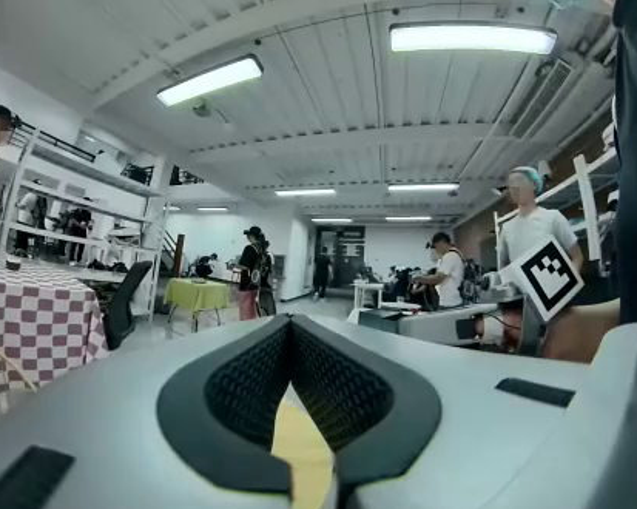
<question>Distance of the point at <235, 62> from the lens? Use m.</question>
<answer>roughly 1.342 meters</answer>
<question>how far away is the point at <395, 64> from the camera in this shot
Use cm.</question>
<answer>roughly 173.9 centimeters</answer>
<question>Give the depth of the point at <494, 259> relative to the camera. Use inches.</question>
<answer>roughly 156.5 inches</answer>
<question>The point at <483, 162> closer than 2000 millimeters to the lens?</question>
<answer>no</answer>
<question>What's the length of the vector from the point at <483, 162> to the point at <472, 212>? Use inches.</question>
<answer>roughly 82.8 inches</answer>
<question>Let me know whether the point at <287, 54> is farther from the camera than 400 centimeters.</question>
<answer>no</answer>
